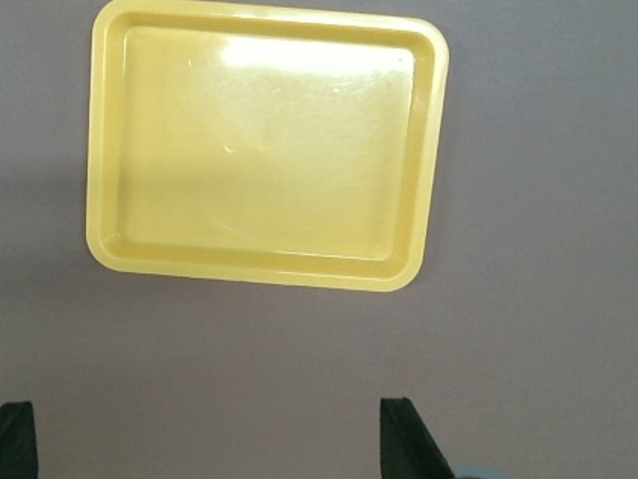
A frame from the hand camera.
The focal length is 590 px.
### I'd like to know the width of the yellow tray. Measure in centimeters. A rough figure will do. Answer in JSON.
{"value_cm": 33}

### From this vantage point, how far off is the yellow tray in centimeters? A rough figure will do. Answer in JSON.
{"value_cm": 59}

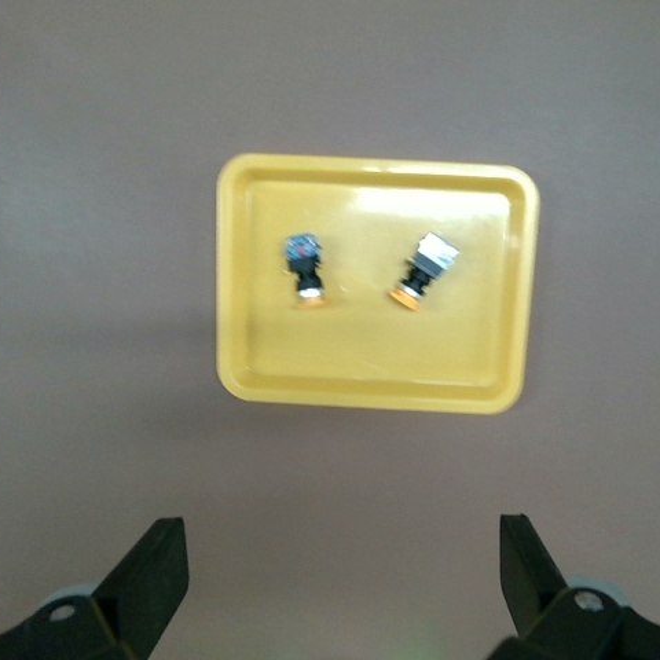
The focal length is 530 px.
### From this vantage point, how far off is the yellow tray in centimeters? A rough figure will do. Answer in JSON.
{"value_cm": 61}

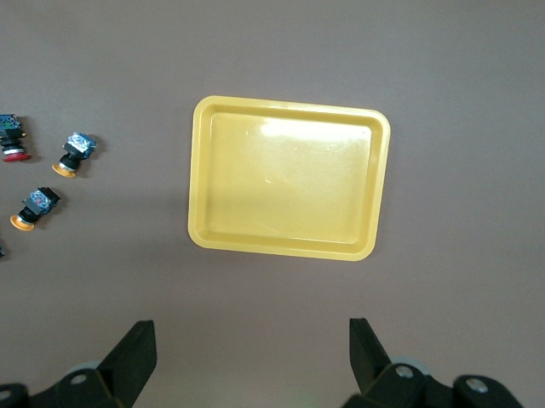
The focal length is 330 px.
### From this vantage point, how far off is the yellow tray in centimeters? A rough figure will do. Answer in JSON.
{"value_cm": 59}

